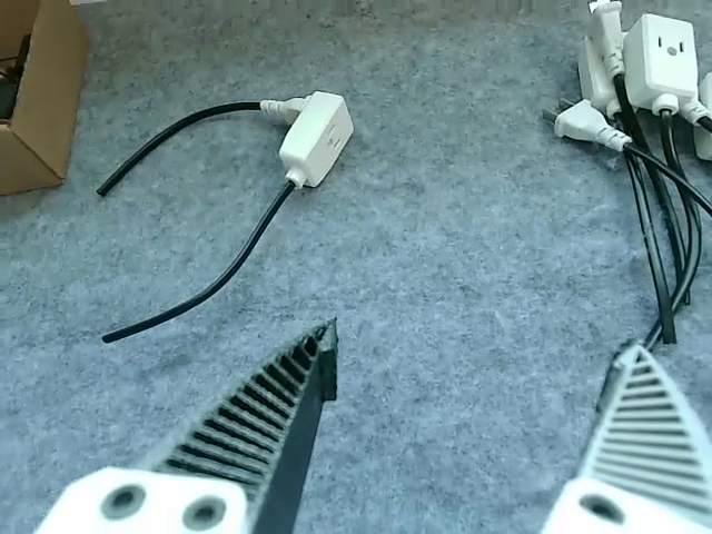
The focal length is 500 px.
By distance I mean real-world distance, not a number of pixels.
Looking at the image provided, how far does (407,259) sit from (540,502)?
13.8 centimetres

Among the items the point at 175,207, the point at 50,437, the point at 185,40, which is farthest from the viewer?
the point at 185,40

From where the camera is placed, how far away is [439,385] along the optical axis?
0.824ft

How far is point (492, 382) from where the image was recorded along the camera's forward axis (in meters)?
0.248

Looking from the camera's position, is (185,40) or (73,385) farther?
(185,40)

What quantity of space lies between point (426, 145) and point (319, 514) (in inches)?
8.98

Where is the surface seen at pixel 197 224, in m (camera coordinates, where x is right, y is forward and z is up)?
(-0.104, 0.325, 0.030)

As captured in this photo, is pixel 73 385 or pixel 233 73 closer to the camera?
pixel 73 385

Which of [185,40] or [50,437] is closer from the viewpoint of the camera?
[50,437]

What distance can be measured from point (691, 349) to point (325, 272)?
0.628 ft

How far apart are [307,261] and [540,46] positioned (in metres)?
0.236

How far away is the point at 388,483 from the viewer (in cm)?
23.1

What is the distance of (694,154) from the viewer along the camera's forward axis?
0.989 ft

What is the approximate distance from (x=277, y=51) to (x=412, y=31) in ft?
0.355

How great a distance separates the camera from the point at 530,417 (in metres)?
0.237

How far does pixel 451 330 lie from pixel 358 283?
5.9cm

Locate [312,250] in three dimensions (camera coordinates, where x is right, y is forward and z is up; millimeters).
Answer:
(-28, 303, 12)

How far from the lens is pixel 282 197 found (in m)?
0.318

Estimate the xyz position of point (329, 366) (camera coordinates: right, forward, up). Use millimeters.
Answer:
(-7, 123, -24)

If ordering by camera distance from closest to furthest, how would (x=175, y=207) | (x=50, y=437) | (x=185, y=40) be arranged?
(x=50, y=437) → (x=175, y=207) → (x=185, y=40)

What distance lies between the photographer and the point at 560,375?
0.246 metres

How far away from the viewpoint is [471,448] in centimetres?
23.4

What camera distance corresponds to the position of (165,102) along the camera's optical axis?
0.390m
